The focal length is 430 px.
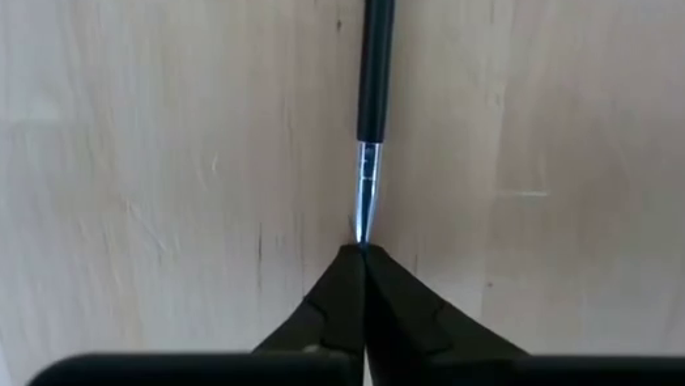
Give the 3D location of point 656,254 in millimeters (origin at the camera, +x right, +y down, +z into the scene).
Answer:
(62, 12, 85)

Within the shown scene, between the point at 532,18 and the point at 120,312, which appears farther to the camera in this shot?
the point at 120,312

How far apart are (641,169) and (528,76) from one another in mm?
28

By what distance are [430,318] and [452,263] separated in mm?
23

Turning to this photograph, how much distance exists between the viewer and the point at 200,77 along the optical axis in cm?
7.9

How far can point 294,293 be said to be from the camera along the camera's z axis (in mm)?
89

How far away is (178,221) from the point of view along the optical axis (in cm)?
8.7

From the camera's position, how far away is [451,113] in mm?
78

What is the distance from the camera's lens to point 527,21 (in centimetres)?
7.1

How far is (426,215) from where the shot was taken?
0.280 ft

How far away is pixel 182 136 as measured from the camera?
0.08 metres

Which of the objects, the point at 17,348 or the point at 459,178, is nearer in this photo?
the point at 459,178

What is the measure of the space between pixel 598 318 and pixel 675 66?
0.167ft

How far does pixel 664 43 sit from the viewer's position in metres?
0.07

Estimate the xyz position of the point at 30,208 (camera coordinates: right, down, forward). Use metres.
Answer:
(-0.069, 0.003, 0.091)

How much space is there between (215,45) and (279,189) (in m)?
0.03
